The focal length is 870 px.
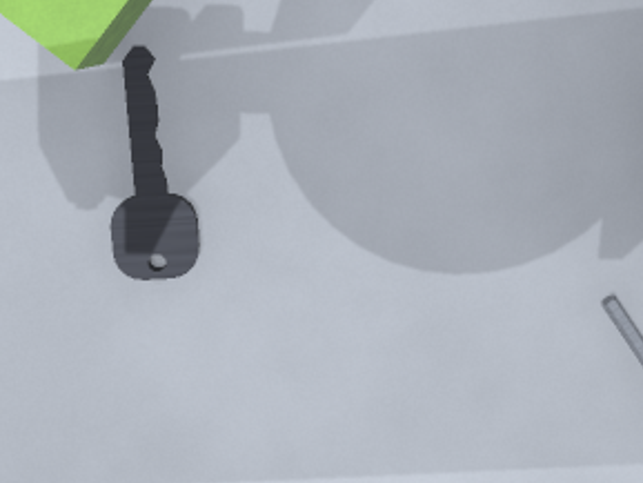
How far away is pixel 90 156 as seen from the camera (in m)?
0.19

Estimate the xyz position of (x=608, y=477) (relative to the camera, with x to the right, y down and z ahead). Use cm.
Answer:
(7.2, 5.9, 22.1)

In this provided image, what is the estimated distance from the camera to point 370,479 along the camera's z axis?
0.22 meters

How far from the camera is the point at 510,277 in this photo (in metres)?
0.21

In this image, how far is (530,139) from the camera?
0.20 metres

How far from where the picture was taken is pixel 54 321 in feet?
0.66

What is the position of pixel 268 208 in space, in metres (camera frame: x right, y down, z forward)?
(-0.012, -0.008, 0.199)

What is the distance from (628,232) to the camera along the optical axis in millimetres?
206

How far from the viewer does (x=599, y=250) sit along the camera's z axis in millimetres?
207

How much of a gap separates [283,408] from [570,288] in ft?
0.24

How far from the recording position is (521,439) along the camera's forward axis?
0.22m
